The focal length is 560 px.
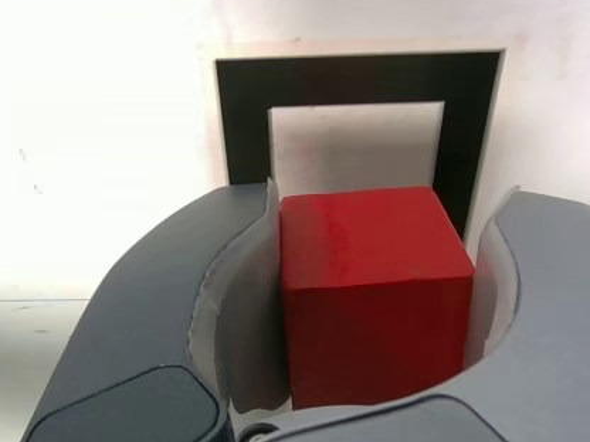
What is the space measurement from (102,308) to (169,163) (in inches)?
5.24

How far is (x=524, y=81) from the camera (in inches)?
7.70

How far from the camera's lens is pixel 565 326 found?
72 mm

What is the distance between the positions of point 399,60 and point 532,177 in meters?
0.074

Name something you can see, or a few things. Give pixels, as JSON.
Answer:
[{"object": "red cube", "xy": [372, 289]}]

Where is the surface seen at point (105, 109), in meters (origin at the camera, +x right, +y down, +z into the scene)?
(-0.069, -0.040, 0.199)

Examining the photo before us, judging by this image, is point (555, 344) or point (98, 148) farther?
point (98, 148)

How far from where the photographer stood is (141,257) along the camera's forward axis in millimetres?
96

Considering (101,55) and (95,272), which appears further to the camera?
(95,272)

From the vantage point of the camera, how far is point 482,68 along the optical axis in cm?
19.3

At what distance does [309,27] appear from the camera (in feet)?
0.603

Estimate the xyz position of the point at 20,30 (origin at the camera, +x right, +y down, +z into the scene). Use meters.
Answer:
(-0.091, -0.063, 0.183)

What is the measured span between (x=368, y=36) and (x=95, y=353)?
5.68 inches

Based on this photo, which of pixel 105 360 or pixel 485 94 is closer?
pixel 105 360

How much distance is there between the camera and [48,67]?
19.0cm

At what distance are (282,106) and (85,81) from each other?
7.0cm

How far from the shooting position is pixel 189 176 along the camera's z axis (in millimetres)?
216

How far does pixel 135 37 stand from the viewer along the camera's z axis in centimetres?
18.5
